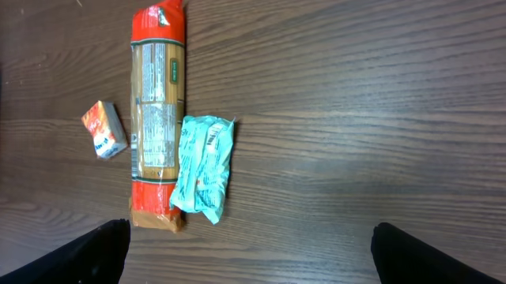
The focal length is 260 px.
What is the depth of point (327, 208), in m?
0.277
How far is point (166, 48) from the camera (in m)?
0.327
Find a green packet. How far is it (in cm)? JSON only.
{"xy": [206, 141], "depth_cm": 31.0}
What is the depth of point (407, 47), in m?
0.251
